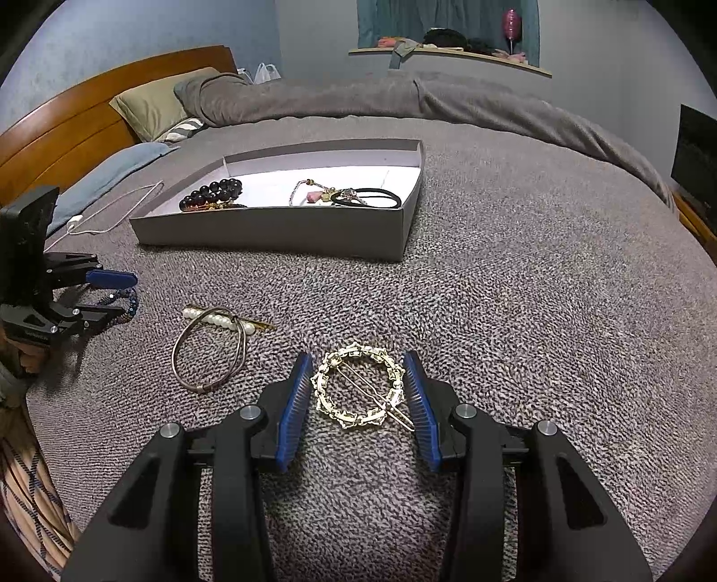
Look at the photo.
Q: closer one? the spot at pixel x=506, y=277 / the spot at pixel x=239, y=165
A: The spot at pixel x=506, y=277
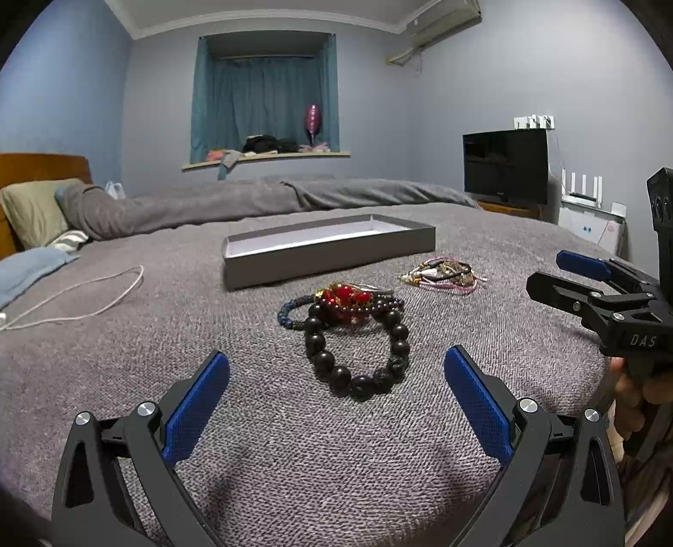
Q: closer one? the spot at pixel x=210, y=207 / the spot at pixel x=371, y=171
A: The spot at pixel x=210, y=207
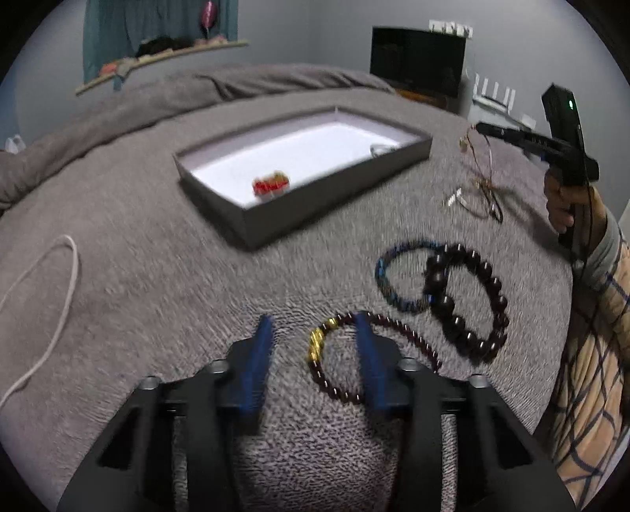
Q: closer one? the spot at pixel x=427, y=387 / the spot at pixel x=278, y=375
A: The spot at pixel x=427, y=387
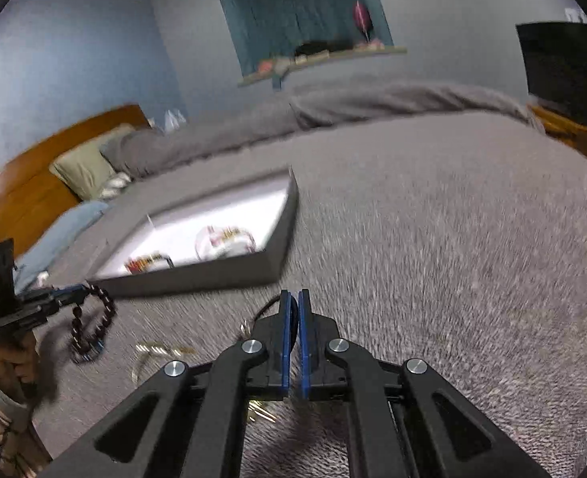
Q: closer one? the spot at pixel x=311, y=85 / the spot at pixel x=454, y=197
A: The spot at pixel x=454, y=197
